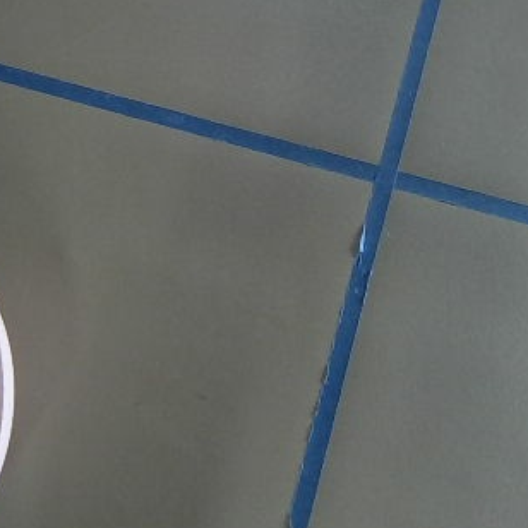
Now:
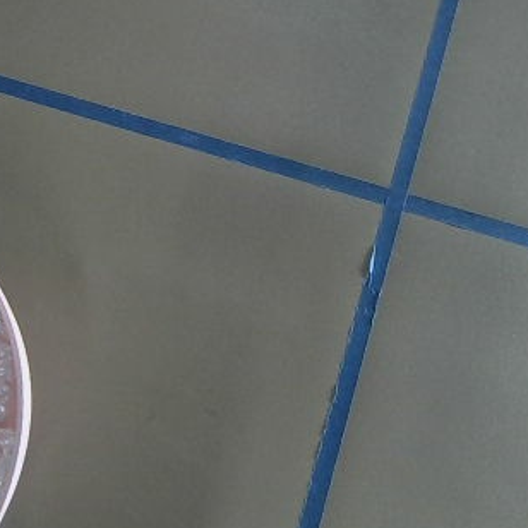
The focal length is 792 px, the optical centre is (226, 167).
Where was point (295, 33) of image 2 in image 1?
[281, 10]
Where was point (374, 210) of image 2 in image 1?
[364, 187]
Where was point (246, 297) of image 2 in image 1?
[234, 279]
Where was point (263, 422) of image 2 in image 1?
[253, 405]
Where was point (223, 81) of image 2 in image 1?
[209, 60]
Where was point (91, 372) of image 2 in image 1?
[79, 358]
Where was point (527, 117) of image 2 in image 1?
[519, 90]
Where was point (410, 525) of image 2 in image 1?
[405, 506]
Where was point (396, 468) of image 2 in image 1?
[390, 449]
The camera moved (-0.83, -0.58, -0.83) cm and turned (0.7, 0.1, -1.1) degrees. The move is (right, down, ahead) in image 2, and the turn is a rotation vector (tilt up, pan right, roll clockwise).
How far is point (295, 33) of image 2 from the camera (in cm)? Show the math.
Same point in image 1: (281, 10)
Lens distortion: small
With the camera's turn undone = (281, 10) rotated by (-0.7, -0.1, 1.1) degrees = (282, 21)
Shift in x = 282 − 295 = -13 px
Pixels from centre = 282 − 226 = 56 px
Depth = (focal length × move right − pixels from centre × move ahead) ÷ shift = (792 × (-0.83) − 56 × (-0.83)) ÷ (-13) = (-657.36 − (-46.48)) ÷ (-13) = -610.88 ÷ (-13) = 47.0 cm
